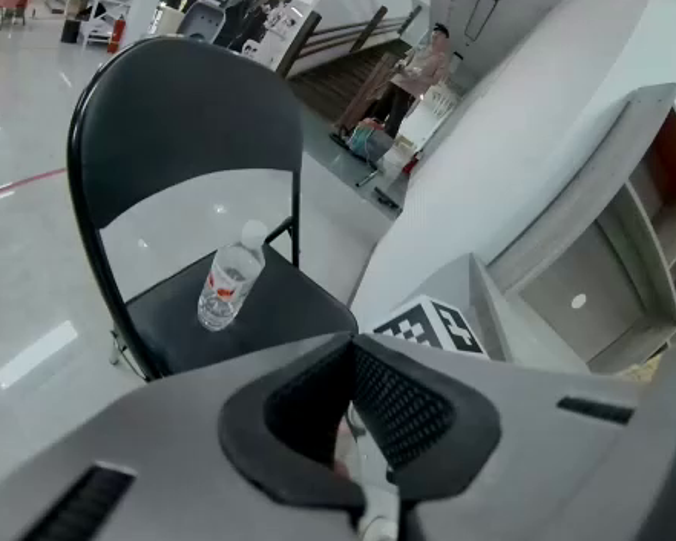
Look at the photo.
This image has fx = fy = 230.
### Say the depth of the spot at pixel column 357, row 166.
About 2291 millimeters.

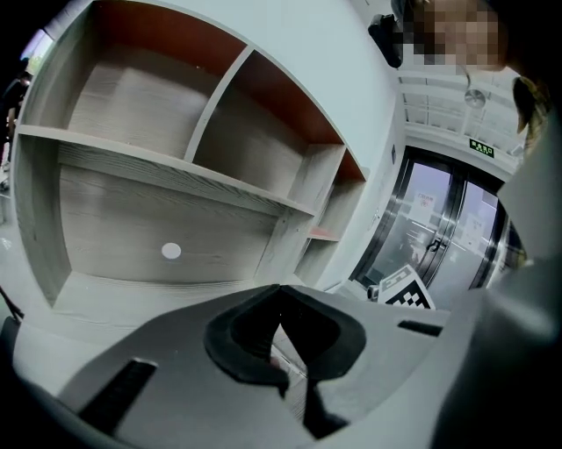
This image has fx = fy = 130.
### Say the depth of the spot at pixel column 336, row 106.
About 405 millimeters.

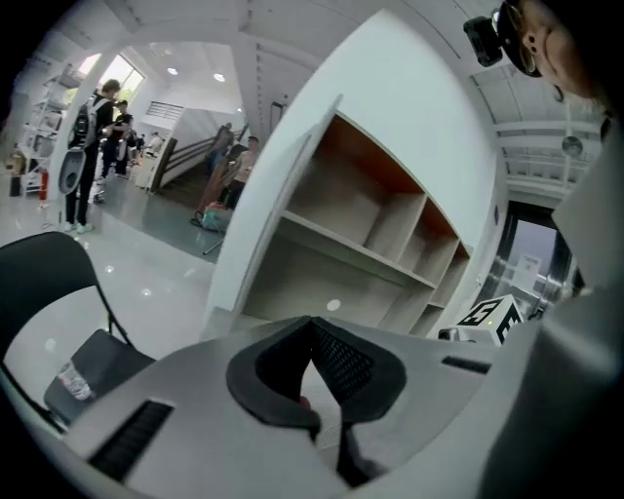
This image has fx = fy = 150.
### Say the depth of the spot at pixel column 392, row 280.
About 537 millimeters.

